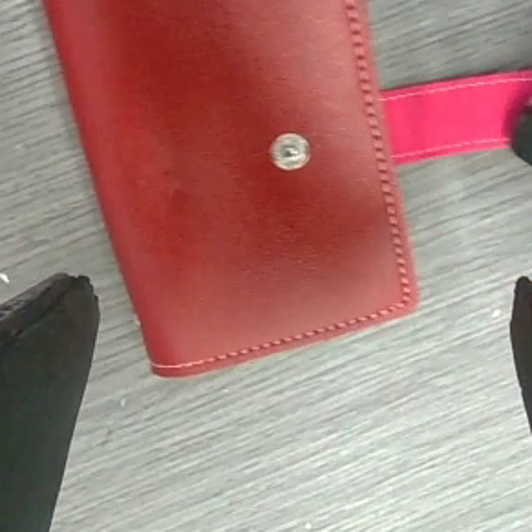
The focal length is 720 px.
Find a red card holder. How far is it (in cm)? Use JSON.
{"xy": [229, 110], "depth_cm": 17.2}
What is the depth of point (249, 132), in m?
0.175
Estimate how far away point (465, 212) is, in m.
0.212
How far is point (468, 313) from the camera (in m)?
0.222
